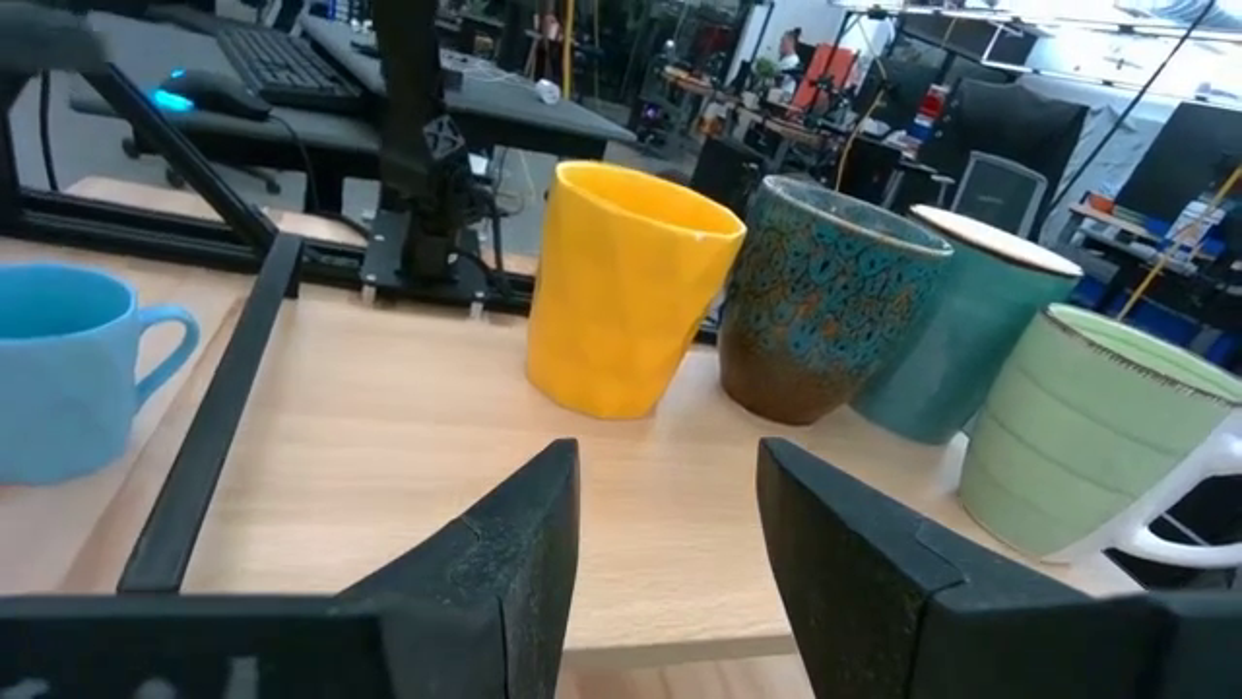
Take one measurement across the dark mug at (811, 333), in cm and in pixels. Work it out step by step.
Real size ≈ 13.2 cm
Endpoints: (779, 420), (862, 202)
Apparent size = √((862 − 779)² + (420 − 202)²) = 233 px
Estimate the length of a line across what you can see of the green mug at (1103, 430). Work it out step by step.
Real size ≈ 10.8 cm
Endpoints: (1099, 550), (1108, 319)
Apparent size = √((1108 − 1099)² + (550 − 319)²) = 231 px
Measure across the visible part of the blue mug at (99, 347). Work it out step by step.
Real size ≈ 11.4 cm
Endpoints: (99, 272), (99, 468)
Apparent size = 468 − 272 = 196 px
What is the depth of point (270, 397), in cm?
23.7
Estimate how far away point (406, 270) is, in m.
0.650
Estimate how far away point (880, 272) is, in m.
0.280
